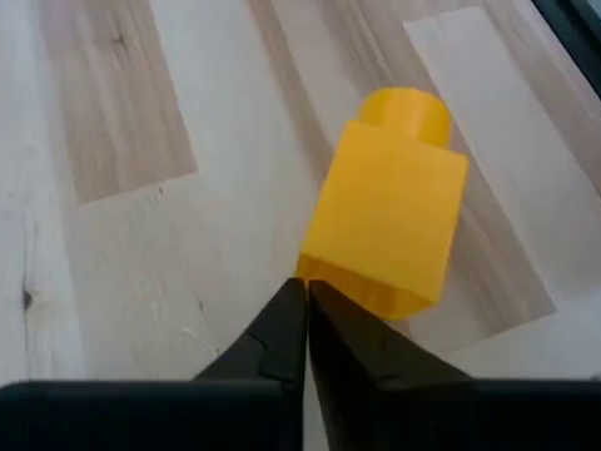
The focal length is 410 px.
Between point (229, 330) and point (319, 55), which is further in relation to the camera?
point (319, 55)

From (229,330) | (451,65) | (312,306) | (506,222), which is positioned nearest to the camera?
(312,306)

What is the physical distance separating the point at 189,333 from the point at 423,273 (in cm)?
6.5

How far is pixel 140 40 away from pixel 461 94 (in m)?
0.118

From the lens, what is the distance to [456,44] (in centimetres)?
15.8

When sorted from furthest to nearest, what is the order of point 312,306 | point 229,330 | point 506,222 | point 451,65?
point 451,65, point 506,222, point 229,330, point 312,306

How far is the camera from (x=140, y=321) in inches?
4.41

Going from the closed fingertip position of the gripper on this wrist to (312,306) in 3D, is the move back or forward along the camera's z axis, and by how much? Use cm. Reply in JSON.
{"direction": "back", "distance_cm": 2.0}

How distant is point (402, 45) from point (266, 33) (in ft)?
0.169

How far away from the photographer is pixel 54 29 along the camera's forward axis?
14.4 cm

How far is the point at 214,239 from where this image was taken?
0.122m

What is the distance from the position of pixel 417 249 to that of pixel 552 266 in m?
0.058

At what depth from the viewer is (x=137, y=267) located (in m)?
0.117

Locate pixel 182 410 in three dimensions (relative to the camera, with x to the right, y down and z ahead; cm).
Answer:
(-1.0, 1.6, 3.4)

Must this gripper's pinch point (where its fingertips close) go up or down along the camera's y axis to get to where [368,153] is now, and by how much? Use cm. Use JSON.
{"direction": "up", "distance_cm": 3.9}

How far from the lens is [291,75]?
0.479ft

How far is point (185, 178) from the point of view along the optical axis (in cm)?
12.8

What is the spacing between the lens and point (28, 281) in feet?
0.369

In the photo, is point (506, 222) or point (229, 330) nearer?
point (229, 330)

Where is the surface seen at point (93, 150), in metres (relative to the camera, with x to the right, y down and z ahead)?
(-0.068, -0.025, 0.129)

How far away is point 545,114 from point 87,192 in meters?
0.159

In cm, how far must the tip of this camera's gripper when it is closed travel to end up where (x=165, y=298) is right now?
4.2

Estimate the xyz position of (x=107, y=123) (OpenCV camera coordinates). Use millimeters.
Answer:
(-65, -34, 132)

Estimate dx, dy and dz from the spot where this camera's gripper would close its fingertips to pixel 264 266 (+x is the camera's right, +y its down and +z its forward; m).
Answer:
(-0.013, -0.008, 0.011)

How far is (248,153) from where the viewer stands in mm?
134

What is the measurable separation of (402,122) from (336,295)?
54 mm

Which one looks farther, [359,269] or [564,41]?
[564,41]
